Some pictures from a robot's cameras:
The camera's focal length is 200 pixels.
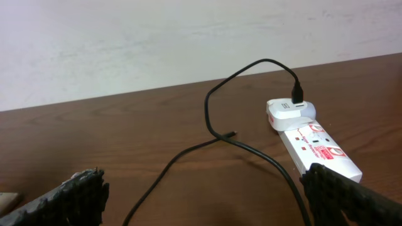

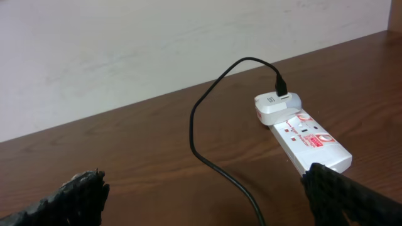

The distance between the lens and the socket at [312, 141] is twenty-seven centimetres.
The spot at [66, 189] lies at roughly seven centimetres from the camera.
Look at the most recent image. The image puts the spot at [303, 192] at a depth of twenty-four centimetres.
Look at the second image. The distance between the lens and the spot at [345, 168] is twenty-five centimetres.
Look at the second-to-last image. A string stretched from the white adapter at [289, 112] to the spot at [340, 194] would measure twenty-six centimetres.
